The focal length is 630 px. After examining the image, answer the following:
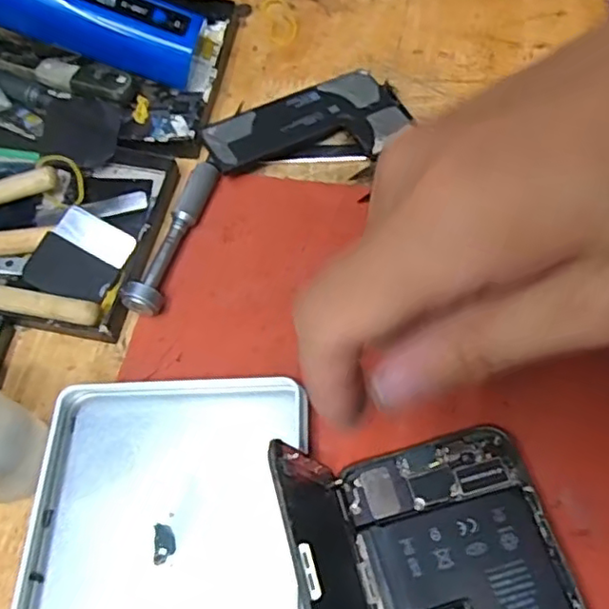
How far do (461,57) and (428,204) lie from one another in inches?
9.34

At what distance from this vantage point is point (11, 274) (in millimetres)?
293

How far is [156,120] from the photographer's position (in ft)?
1.108

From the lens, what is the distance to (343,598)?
213mm

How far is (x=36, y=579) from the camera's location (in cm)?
23.3

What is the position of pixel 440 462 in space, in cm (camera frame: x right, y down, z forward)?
(5.1, 6.0, 24.0)

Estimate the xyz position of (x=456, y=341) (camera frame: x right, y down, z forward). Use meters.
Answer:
(0.039, 0.010, 0.164)

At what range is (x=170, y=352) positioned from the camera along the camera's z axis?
10.83 inches

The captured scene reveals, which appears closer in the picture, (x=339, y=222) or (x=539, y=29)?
(x=339, y=222)

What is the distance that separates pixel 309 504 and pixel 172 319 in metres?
0.106

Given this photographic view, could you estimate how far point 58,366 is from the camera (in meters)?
0.281

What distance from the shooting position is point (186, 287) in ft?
0.950

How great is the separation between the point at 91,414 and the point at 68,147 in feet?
0.466

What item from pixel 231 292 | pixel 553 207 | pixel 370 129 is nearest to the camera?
pixel 553 207

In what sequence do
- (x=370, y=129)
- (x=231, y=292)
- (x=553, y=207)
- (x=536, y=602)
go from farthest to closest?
(x=370, y=129), (x=231, y=292), (x=536, y=602), (x=553, y=207)

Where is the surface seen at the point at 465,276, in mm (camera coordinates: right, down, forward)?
(37, -6, 143)

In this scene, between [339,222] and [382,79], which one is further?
[382,79]

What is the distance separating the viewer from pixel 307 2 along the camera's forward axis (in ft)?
1.223

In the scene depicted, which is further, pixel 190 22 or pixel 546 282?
pixel 190 22

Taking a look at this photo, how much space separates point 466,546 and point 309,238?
0.482ft

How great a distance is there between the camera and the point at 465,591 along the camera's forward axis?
218 millimetres

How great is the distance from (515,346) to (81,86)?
277 millimetres

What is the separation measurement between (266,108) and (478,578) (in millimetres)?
234
